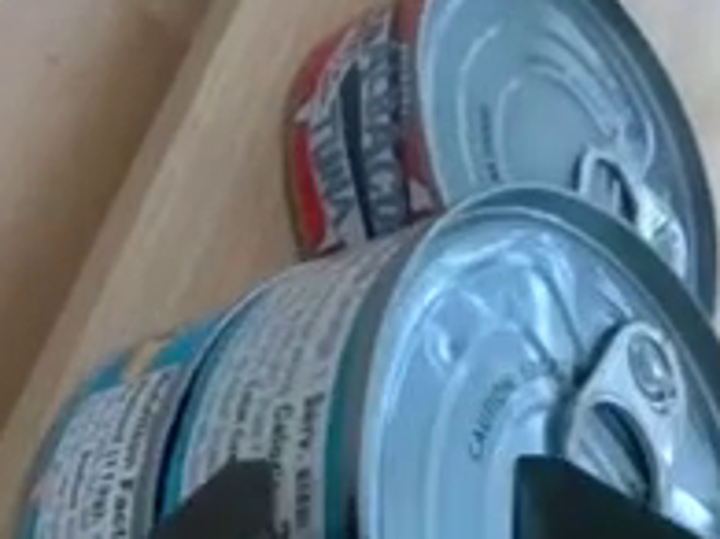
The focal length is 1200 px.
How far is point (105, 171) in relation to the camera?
23.5cm

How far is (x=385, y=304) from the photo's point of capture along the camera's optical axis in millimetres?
121

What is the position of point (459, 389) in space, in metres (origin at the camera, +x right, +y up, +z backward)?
(0.010, -0.013, -0.128)

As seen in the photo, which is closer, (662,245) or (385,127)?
(385,127)

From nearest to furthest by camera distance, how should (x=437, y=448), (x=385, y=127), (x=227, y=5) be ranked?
(x=437, y=448)
(x=385, y=127)
(x=227, y=5)

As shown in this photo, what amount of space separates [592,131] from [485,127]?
34 mm

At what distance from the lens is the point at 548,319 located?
143 millimetres

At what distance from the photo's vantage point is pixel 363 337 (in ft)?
0.391

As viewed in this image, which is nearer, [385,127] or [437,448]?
[437,448]

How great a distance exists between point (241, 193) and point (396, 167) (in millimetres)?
27

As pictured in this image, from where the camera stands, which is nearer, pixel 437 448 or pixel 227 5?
pixel 437 448

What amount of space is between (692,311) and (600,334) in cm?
1.9

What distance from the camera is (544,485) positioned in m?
0.102

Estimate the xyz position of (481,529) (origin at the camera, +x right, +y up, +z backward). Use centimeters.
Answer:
(1.2, -2.7, -12.3)

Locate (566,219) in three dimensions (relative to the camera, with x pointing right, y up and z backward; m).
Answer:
(0.025, 0.006, -0.150)

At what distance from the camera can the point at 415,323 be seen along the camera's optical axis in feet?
0.409

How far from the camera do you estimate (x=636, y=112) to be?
0.782ft

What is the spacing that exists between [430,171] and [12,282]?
3.18 inches

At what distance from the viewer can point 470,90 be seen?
0.660 ft

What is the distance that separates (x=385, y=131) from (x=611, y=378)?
0.060 m

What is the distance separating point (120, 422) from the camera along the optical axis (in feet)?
0.476

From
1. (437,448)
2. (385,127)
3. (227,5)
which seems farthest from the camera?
(227,5)

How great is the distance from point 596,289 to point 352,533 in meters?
0.056
